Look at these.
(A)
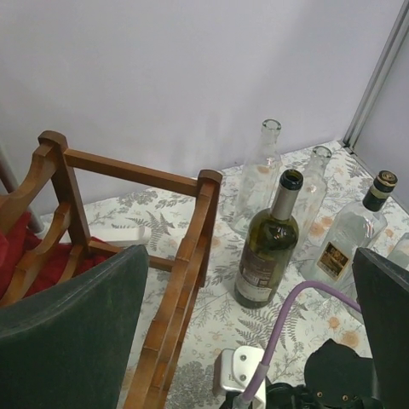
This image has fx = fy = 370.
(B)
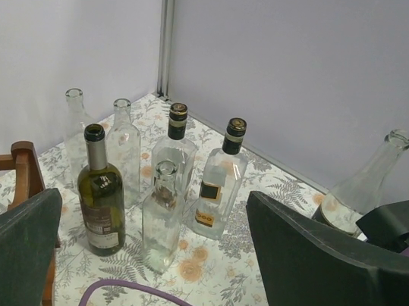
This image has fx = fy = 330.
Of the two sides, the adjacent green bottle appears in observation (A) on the right.
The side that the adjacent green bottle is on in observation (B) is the left.
